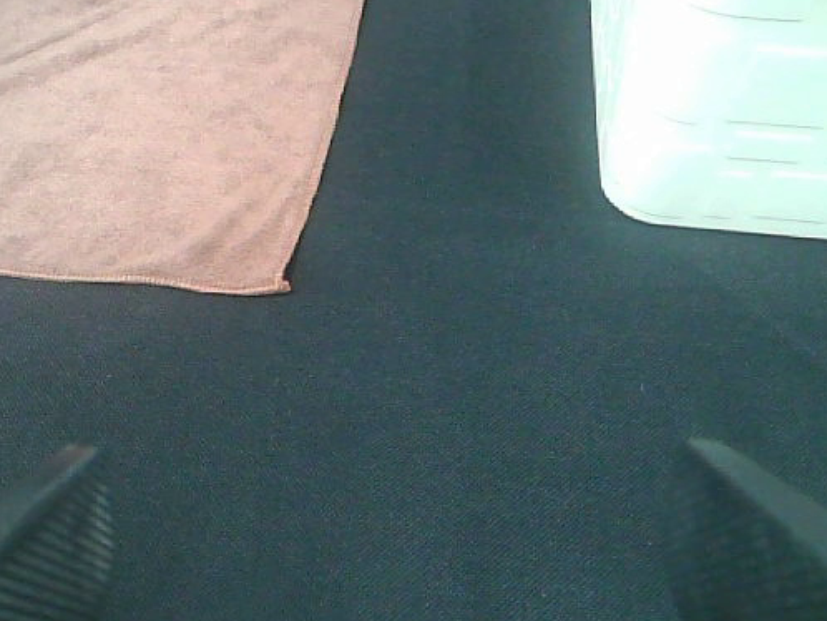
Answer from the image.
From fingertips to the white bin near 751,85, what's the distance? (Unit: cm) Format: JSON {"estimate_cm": 32.9}
